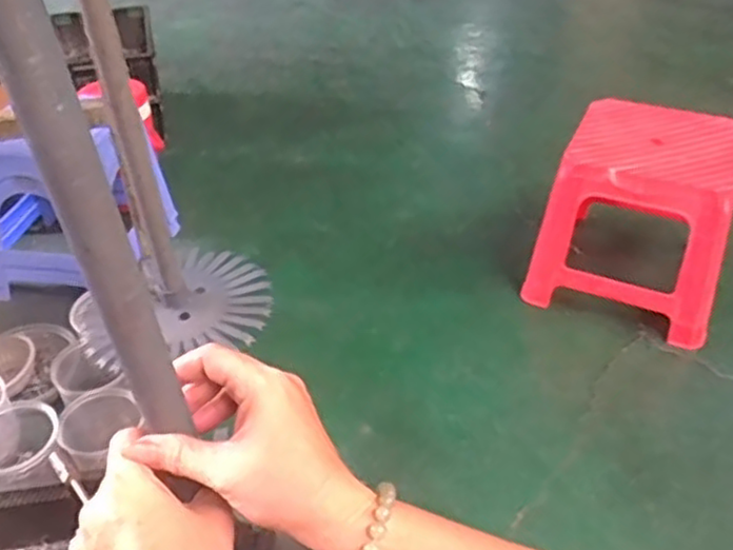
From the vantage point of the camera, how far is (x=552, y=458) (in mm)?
996

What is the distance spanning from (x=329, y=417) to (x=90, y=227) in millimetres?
766

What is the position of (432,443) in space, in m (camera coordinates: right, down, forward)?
(0.089, 0.231, 0.998)

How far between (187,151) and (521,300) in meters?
0.878

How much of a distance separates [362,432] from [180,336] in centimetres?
34.5

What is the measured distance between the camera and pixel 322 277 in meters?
1.253

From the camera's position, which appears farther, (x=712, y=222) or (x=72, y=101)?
(x=712, y=222)

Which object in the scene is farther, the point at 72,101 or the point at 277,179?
the point at 277,179

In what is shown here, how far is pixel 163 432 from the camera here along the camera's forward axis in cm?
37.0

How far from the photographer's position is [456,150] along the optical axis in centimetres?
167.4

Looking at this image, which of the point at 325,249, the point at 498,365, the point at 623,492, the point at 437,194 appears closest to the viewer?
the point at 623,492

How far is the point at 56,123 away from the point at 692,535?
0.922m

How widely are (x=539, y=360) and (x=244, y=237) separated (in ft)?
1.973

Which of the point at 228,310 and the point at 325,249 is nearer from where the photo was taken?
the point at 228,310

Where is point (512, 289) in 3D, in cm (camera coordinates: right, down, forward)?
(25.1, 2.4, 126.2)

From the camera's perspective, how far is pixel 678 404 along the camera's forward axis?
3.546ft

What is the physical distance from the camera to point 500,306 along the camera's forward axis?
1232 millimetres

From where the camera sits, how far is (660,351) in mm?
1161

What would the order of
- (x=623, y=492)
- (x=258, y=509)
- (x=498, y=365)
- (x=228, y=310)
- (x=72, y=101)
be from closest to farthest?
(x=72, y=101)
(x=258, y=509)
(x=228, y=310)
(x=623, y=492)
(x=498, y=365)

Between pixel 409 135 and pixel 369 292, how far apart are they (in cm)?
60.3

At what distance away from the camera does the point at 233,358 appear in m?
0.374

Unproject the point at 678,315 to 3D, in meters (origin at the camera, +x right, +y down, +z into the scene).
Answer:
(0.482, 0.062, 1.145)

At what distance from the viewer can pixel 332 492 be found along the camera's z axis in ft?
1.163
